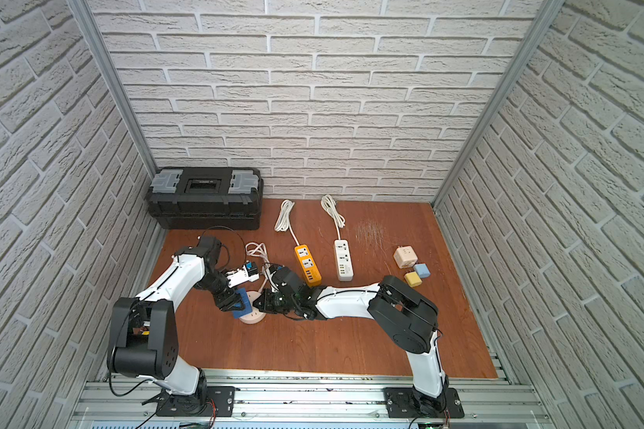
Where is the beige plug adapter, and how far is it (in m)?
(405, 256), 0.997 m
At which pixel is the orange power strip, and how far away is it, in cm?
(311, 271), 98.1 cm
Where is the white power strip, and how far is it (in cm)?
(346, 272), 98.1 cm
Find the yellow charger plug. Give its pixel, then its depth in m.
(413, 279), 0.976 m
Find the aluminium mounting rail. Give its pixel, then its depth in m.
(284, 407), 0.761 m
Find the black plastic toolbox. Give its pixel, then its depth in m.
(215, 198), 1.006 m
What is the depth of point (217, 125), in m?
1.00
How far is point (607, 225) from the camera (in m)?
0.59
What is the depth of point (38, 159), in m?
0.61
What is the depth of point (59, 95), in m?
0.67
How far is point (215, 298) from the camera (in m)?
0.78
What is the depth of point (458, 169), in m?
1.09
